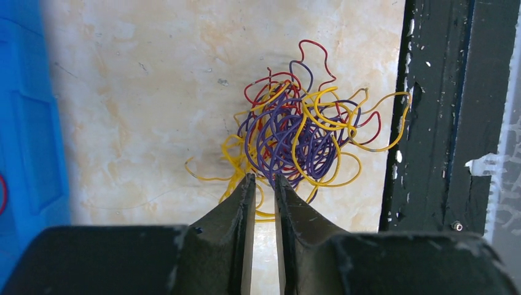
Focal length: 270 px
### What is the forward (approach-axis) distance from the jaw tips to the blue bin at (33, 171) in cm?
Around 1.0 cm to go.

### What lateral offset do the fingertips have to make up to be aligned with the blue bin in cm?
Maybe 14.1 cm left.

